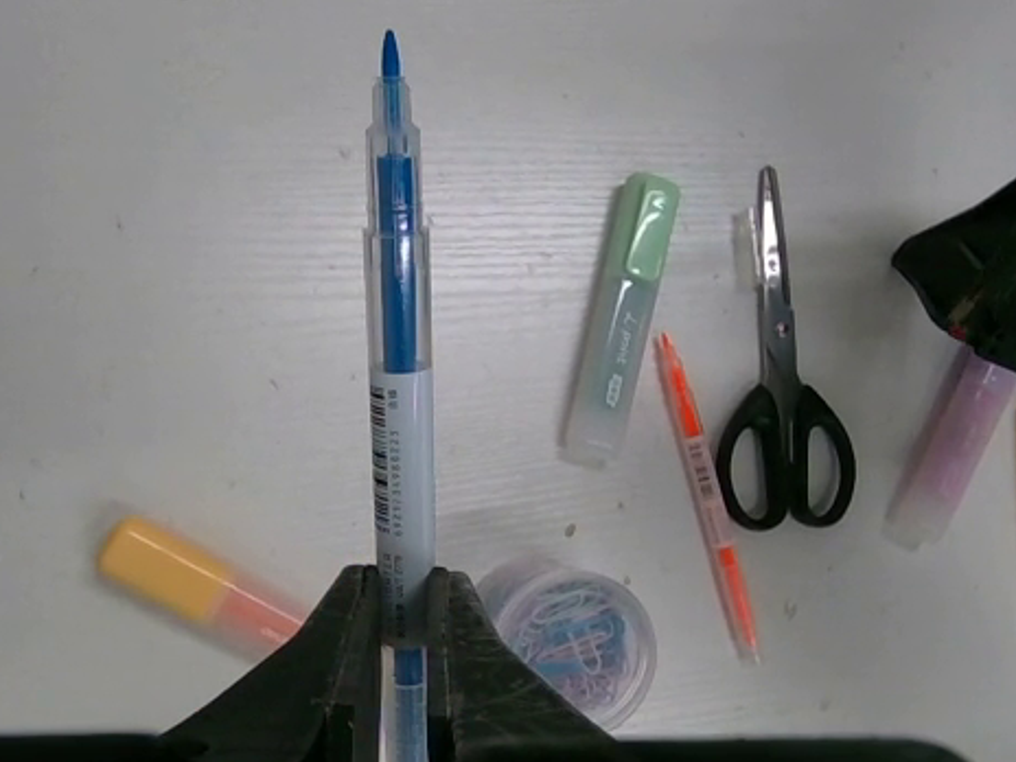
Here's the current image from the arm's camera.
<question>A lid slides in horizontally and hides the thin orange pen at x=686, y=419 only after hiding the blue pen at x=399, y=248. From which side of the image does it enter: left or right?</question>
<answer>Left.</answer>
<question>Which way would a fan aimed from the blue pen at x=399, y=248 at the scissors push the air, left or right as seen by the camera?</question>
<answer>Right.</answer>
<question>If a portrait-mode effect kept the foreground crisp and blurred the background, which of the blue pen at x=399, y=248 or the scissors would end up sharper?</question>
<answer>The blue pen.</answer>
